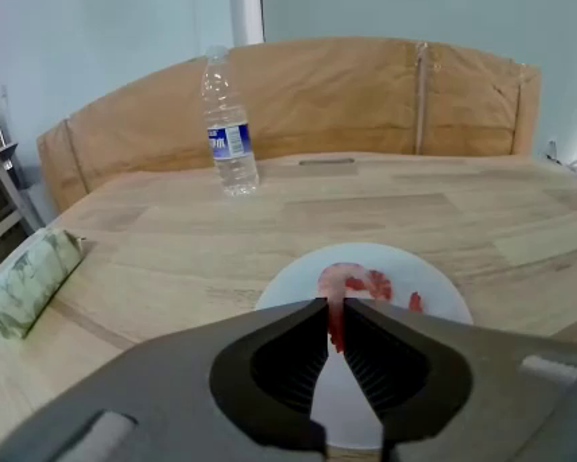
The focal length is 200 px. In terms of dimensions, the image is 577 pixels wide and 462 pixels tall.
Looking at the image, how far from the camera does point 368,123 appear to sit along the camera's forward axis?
0.415 metres

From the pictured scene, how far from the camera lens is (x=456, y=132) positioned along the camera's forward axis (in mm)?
366

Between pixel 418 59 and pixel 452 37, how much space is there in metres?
0.353

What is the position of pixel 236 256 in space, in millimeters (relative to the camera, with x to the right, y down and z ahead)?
(-58, 29, 232)

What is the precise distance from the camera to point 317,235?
0.771 ft

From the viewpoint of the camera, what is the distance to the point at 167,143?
54.1 cm

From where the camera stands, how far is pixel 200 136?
1.678 feet

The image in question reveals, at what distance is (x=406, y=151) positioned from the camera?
43.3 cm

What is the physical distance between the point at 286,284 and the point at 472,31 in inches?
37.33

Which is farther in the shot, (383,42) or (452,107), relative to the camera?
(452,107)

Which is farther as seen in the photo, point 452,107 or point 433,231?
point 452,107

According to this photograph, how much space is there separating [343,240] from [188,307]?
0.169 meters

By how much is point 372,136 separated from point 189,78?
496mm

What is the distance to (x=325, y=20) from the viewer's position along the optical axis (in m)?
0.429

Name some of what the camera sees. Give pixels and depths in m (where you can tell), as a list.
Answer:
- shrimp [364,282]
- plate [440,290]: 0.130 m

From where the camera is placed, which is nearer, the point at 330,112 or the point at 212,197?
the point at 212,197

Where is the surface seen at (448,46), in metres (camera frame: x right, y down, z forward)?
(0.346, -0.430, 0.256)

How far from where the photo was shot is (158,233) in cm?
29.9
